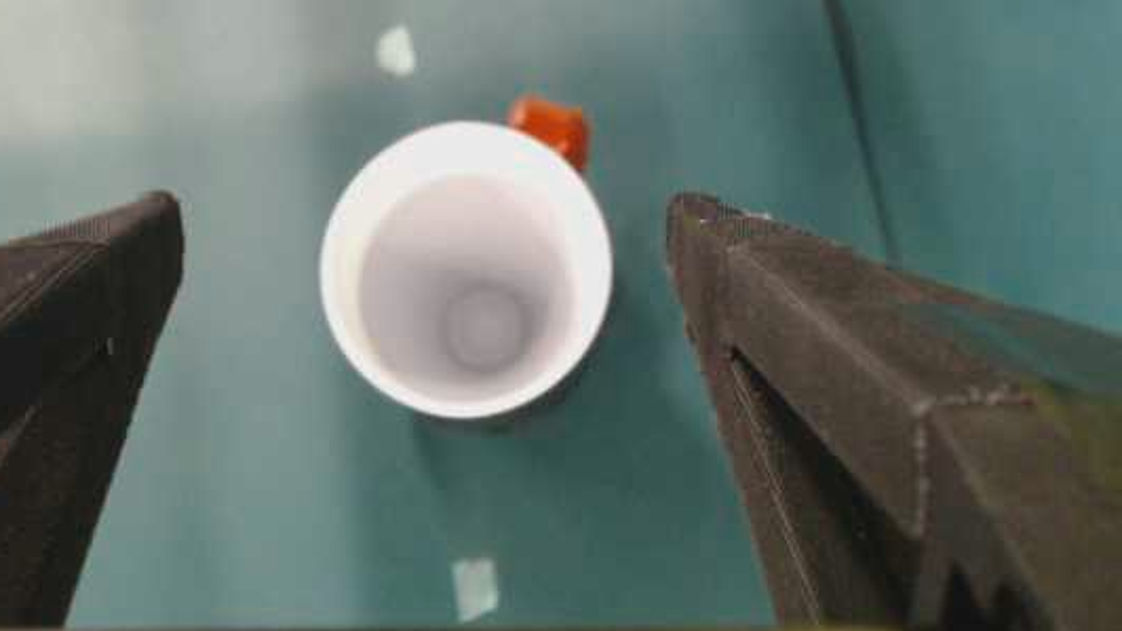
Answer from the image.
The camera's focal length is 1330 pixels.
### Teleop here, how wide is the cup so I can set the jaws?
Roughly 7.9 centimetres.

